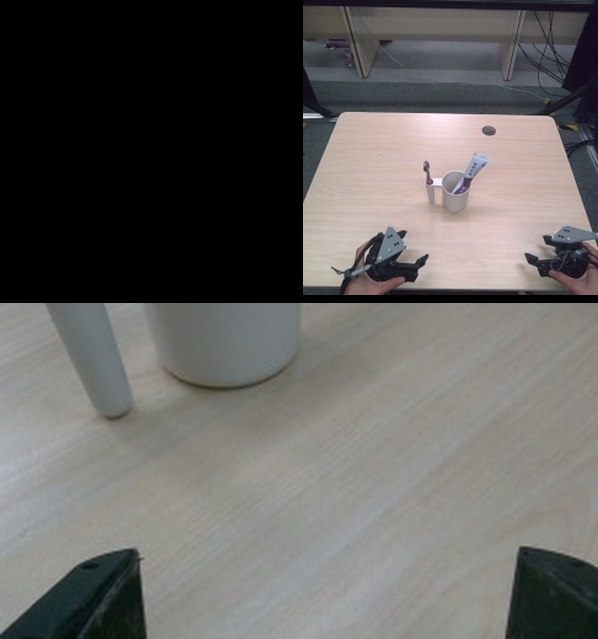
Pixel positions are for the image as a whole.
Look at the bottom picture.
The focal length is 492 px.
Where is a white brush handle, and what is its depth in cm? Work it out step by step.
Pixel: (82, 338)
Endpoints: (67, 347), (110, 327)
Span in the image = sqrt((110 - 67)^2 + (347 - 327)^2) = 47 px
Real span: about 1.8 cm
Depth = focal length * real span / span in the image = 492 * 1.8 / 47 = 18.8 cm
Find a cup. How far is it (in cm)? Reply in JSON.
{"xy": [222, 319], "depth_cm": 20.2}
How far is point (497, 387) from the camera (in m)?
0.228
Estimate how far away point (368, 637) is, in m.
0.153
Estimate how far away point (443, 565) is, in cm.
16.9
